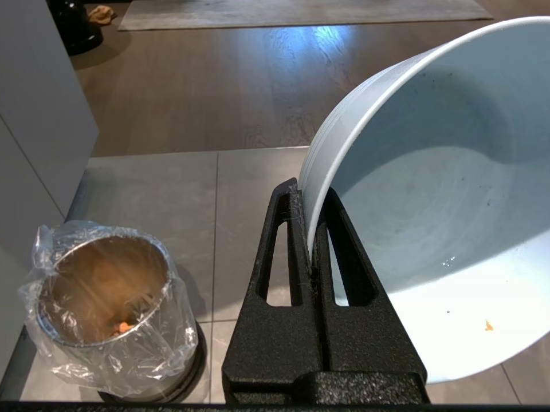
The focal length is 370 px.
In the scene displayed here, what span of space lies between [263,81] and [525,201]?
4.777 feet

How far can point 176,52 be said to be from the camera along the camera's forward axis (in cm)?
171.5

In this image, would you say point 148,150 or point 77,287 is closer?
point 77,287

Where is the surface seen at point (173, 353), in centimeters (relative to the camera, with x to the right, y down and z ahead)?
(-15.3, 22.2, 55.3)

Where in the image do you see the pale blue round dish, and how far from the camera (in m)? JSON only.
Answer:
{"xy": [476, 201], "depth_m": 0.200}

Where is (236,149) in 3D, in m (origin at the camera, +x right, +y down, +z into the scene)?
(-0.127, -0.187, 1.240)

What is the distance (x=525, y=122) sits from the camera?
6.79 inches

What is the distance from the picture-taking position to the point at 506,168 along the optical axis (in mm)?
191

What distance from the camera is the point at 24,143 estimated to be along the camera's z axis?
29.44 inches

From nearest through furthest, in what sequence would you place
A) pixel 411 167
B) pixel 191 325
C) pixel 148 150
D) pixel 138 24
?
pixel 411 167 < pixel 191 325 < pixel 148 150 < pixel 138 24

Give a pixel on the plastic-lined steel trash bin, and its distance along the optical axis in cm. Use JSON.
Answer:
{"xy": [113, 303], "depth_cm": 70.6}

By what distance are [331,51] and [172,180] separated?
104.2 cm

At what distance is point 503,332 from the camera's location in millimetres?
181

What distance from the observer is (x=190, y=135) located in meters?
1.29

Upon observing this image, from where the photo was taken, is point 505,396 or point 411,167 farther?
point 505,396

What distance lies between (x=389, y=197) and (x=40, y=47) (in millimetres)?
934

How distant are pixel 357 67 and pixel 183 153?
0.87m

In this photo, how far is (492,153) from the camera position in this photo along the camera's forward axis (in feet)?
0.62

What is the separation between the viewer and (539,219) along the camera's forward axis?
0.608 ft
